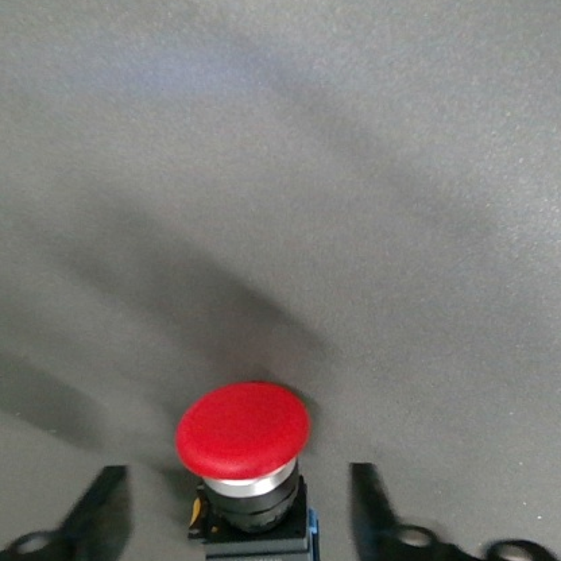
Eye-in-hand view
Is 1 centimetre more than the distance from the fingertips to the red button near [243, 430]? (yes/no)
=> No
